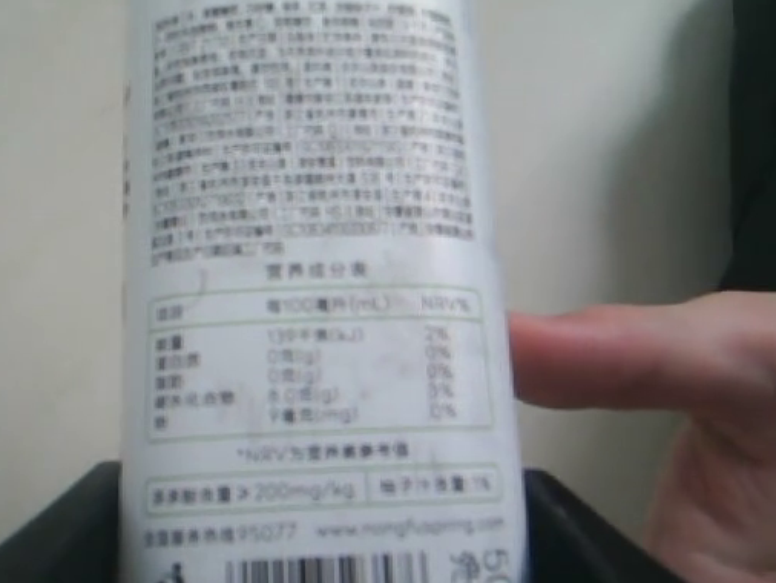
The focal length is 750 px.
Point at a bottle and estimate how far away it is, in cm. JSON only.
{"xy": [324, 543], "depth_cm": 9.7}
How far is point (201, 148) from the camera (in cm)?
11.1
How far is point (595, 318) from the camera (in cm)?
14.2
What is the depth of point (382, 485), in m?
0.099
